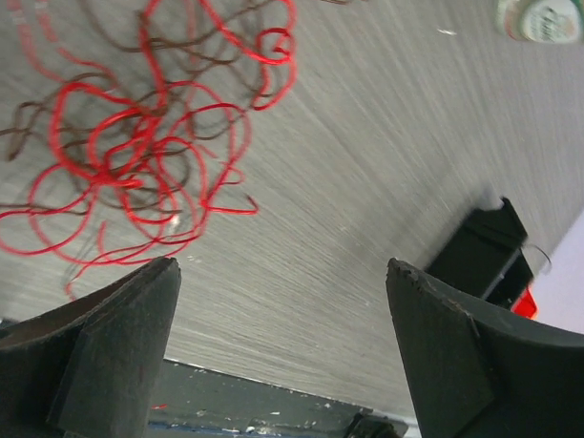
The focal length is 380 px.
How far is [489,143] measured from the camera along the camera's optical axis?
1.503 ft

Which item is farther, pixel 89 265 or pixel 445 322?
pixel 89 265

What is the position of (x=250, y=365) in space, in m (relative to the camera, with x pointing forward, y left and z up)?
(0.361, 0.040, -0.143)

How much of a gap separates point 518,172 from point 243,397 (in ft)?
1.57

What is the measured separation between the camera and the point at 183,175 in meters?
0.24

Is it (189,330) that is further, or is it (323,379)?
(323,379)

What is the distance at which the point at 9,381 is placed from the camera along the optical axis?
57 millimetres

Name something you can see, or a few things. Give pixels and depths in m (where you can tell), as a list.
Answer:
- black bin (480, 254): 0.463 m
- small clear bottle (547, 14)
- cables (147, 135)

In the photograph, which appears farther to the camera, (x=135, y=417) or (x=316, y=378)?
(x=316, y=378)

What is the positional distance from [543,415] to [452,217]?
44.7cm

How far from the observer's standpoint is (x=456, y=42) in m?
0.35

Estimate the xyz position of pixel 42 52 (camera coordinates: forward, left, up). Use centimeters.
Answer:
(17.9, 12.1, 8.0)

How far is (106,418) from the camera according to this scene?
0.09 meters

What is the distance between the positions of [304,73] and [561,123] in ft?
1.62

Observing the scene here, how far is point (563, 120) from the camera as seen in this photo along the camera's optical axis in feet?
1.84

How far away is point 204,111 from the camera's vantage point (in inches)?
9.33

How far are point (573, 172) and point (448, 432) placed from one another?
0.76m

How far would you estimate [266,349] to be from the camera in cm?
36.5
